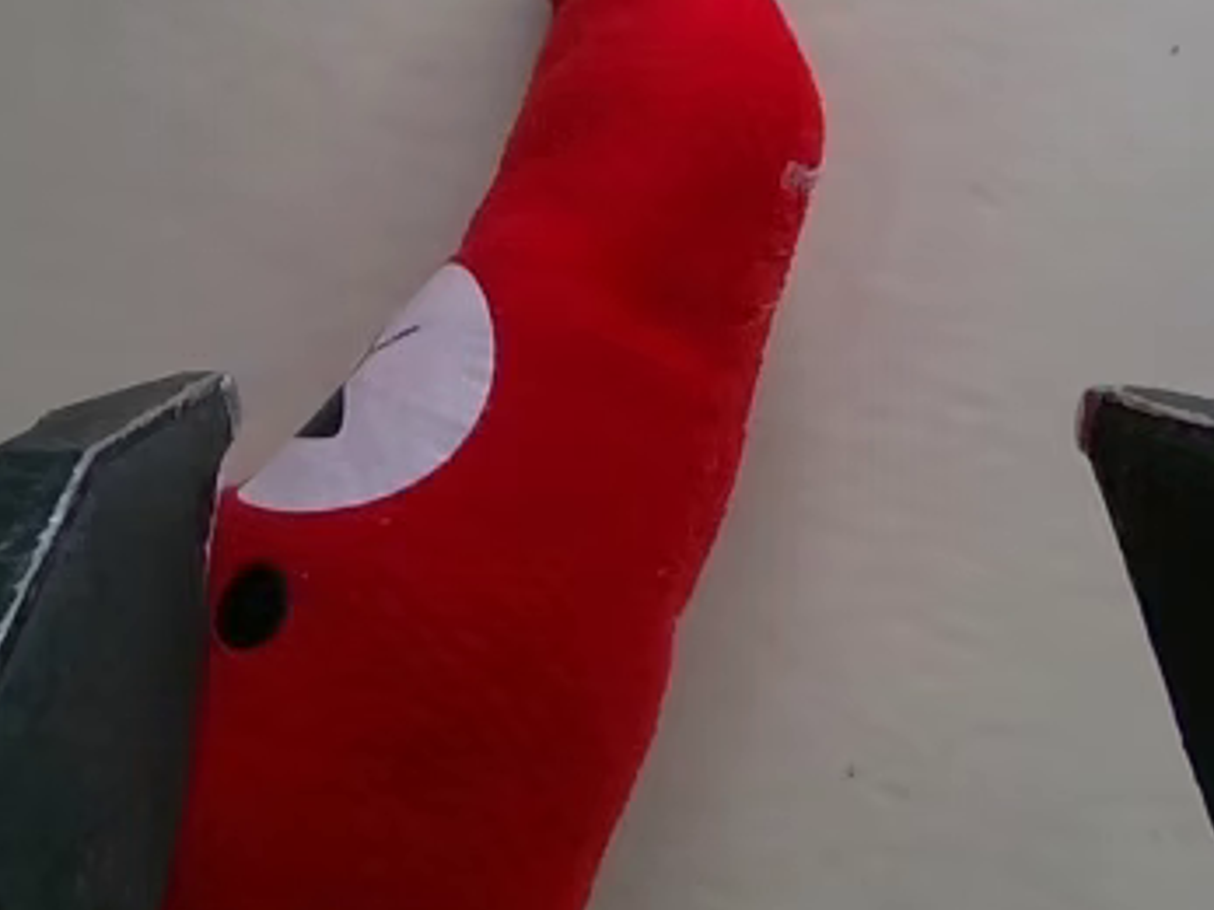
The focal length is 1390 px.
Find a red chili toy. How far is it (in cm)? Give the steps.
Location: (505, 589)
Edge pixels: (308, 429), (704, 556)
Apparent span = √((704 − 308)² + (556 − 429)²) = 416 px
Actual span ≈ 3.6 cm
Depth = focal length × actual span ÷ apparent span = 1390 × 3.6 ÷ 416 = 12.0 cm
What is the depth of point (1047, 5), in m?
0.150
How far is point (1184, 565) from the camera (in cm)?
9.1
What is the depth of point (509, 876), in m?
0.109
